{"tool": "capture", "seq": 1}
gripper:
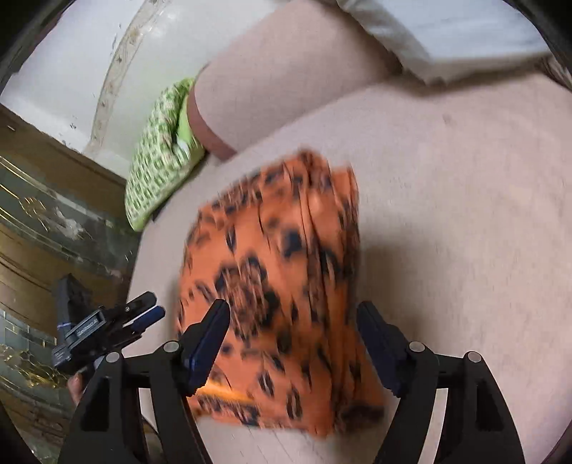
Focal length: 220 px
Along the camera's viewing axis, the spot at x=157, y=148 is 49.3 cm out.
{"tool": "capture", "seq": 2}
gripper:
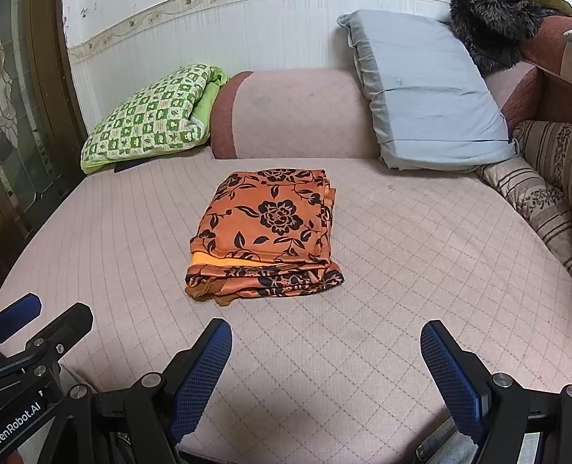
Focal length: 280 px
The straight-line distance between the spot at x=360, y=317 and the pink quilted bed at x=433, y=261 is 16.9 cm.
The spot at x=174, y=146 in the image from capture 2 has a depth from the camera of 78.0 cm.
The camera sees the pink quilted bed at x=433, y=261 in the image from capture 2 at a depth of 43.0 cm.
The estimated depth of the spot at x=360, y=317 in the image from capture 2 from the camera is 37.3 cm.
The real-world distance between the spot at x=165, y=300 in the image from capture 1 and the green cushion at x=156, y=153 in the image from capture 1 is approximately 39.2 cm.
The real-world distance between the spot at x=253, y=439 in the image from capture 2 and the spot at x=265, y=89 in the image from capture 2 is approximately 83.4 cm.
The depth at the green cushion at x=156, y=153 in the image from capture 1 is 49.7 cm.
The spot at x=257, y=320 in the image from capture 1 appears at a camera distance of 16.5 cm.
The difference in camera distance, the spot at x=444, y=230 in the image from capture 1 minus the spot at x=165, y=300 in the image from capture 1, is -26.4 cm.
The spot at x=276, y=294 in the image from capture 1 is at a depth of 16.1 cm.
